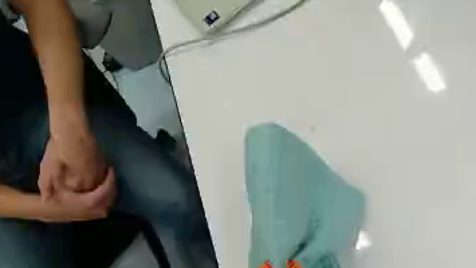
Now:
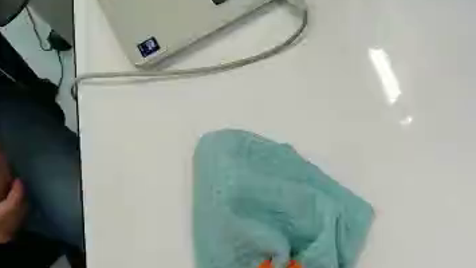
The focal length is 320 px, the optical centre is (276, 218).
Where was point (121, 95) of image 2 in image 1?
[197, 55]
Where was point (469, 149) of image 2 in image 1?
[452, 37]
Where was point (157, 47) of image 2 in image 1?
[217, 17]
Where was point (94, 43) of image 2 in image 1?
[172, 24]
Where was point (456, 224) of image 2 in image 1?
[445, 88]
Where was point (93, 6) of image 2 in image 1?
out of view
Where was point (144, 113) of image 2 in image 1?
[214, 63]
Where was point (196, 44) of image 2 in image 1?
[244, 10]
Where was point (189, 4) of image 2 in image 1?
out of view
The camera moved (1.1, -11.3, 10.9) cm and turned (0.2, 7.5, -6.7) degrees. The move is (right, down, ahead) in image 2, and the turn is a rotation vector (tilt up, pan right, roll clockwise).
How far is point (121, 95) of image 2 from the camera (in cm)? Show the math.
In image 1: (197, 55)
Lens distortion: small
Corrected for the turn = (197, 55) rotated by (-0.2, -7.5, 6.7) degrees = (172, 39)
Parallax in y = 39 - 95 = -56 px
Pixels from centre = 39 - 218 = -179 px
Depth = (focal length * move down - pixels from centre * move ahead) / parallax = (320 * (-11.3) - (-179) * 10.9) / (-56) = (-3616 - (-1951.1)) / (-56) = -1664.9 / (-56) = 29.7 cm
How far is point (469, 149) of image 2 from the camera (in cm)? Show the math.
In image 1: (452, 37)
Lens distortion: small
Corrected for the turn = (452, 37) rotated by (-0.2, -7.5, 6.7) degrees = (419, 68)
Parallax in y = 68 - 149 = -81 px
Pixels from centre = 68 - 218 = -150 px
Depth = (focal length * move down - pixels from centre * move ahead) / parallax = (320 * (-11.3) - (-150) * 10.9) / (-81) = (-3616 - (-1635)) / (-81) = -1981 / (-81) = 24.5 cm
